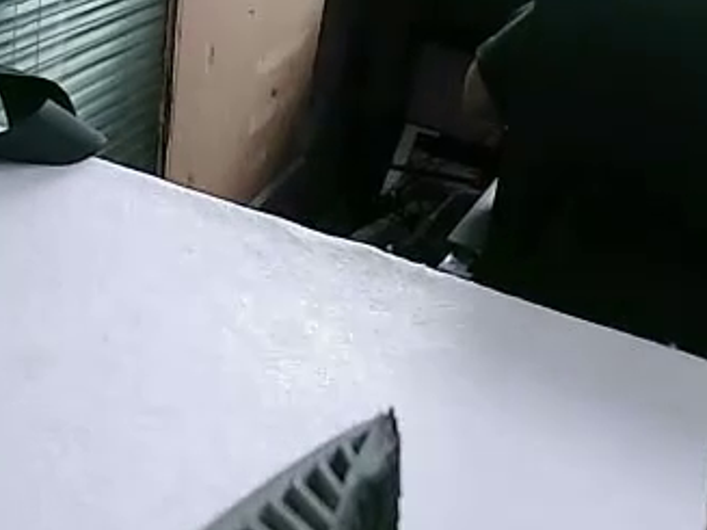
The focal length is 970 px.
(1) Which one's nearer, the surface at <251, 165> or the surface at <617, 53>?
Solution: The surface at <617, 53> is nearer.
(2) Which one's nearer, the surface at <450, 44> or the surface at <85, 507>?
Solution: The surface at <85, 507> is nearer.
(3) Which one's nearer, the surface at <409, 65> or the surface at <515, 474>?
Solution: The surface at <515, 474> is nearer.
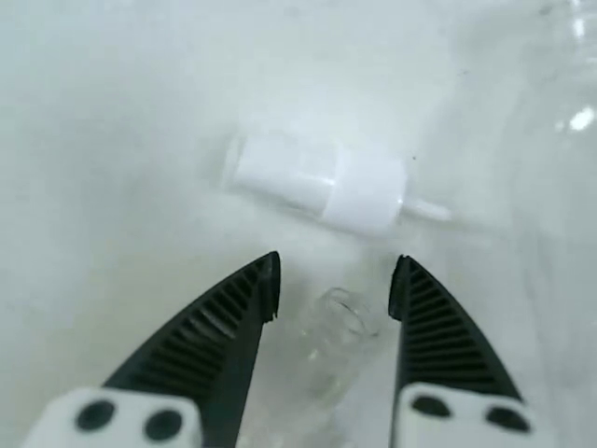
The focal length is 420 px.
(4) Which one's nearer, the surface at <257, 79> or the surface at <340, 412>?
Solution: The surface at <257, 79> is nearer.
